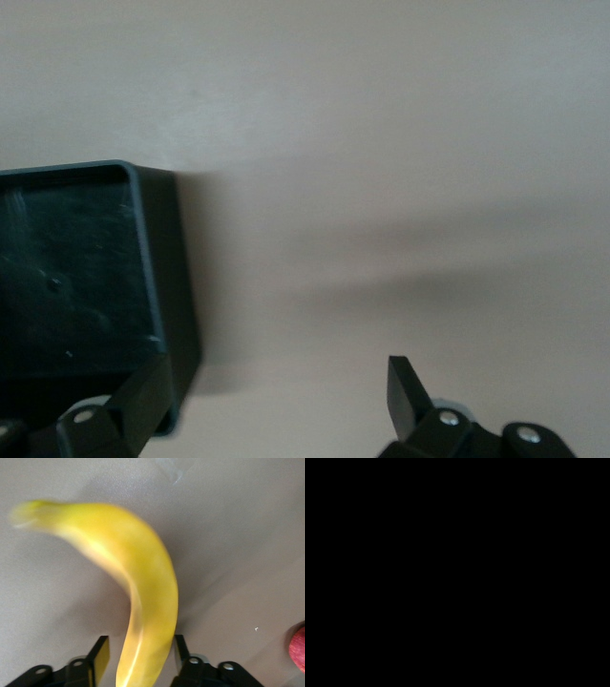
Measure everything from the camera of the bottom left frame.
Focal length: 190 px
(1) The point at (58, 672) and the point at (49, 629): which of them is farther from the lens?
Solution: point at (49, 629)
(2) What's the camera's distance to the banana @ (143, 600), in mm?
Solution: 123
(3) Which one is farther, camera-wise: the point at (187, 622) or the point at (75, 600)?
Solution: point at (187, 622)
(4) Could you tell me how far apart the point at (237, 531) and the banana @ (143, 600) really are, in mm?
Solution: 109
(5) How far does the point at (44, 632) lie from the point of view of this shot, in mm?
Solution: 168
(6) For the log: distance between the point at (211, 515) and the point at (187, 622), in mm?
Solution: 106
(7) Q: distance between the point at (49, 629) and the point at (58, 672), in mm?
Solution: 68
